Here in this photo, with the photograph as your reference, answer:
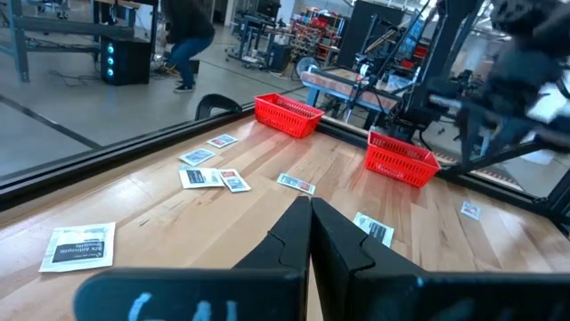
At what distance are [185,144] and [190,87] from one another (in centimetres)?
305.8

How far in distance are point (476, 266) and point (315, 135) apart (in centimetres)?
42.5

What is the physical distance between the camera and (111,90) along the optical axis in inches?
106.80

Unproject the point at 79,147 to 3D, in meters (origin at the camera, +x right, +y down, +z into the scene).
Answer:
(-1.274, -0.098, 1.751)

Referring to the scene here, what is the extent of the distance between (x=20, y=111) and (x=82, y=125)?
420mm

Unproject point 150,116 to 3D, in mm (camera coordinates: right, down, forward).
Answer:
(-1135, -392, 2387)

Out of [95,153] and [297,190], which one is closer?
[95,153]

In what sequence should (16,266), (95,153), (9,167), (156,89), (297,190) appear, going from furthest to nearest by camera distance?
1. (156,89)
2. (9,167)
3. (297,190)
4. (95,153)
5. (16,266)

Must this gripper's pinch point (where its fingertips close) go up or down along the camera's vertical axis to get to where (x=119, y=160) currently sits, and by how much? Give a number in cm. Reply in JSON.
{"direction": "up", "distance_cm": 2.4}

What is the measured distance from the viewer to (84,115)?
83.26 inches

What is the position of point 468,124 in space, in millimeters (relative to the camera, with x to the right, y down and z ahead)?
(243, -53, 384)

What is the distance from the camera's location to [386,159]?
22.85 inches

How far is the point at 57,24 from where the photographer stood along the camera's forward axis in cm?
252.7

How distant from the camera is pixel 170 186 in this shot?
37.7 cm

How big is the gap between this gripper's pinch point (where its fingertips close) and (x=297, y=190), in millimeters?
347

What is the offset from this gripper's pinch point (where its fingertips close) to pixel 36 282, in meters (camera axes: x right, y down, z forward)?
(-0.206, 0.073, 0.113)

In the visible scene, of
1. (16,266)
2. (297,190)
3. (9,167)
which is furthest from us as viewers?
(9,167)

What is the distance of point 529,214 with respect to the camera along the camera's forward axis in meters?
0.605

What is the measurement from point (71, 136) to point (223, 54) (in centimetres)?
283.9

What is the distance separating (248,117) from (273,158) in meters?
0.205

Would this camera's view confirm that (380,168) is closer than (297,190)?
No

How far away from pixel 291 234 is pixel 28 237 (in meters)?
0.298

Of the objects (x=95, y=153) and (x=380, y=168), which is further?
(x=380, y=168)

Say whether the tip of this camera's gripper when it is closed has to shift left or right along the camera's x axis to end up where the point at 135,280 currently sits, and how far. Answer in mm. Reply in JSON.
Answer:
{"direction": "left", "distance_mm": 28}

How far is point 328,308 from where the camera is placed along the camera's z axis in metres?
0.077

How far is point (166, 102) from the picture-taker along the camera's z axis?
109.48 inches

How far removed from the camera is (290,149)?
59.6cm
